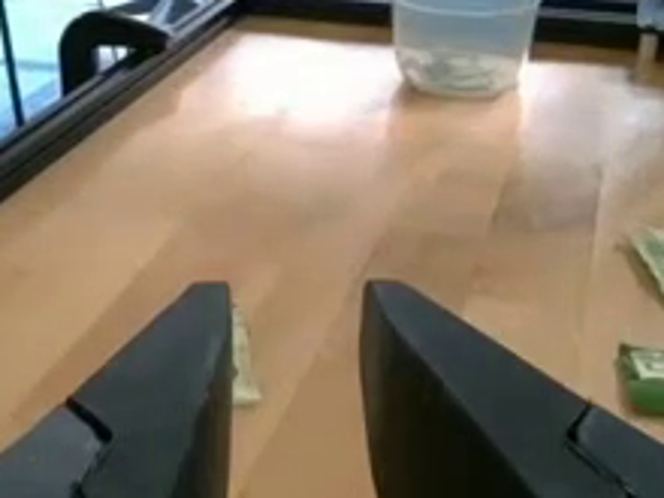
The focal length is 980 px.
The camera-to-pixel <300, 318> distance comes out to 42cm.
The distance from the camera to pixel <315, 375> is 38cm.
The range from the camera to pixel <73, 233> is 47cm.
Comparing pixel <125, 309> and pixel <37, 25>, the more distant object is pixel <37, 25>.
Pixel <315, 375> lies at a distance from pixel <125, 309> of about 9cm.
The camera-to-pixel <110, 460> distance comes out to 7cm.
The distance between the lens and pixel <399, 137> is 58cm.
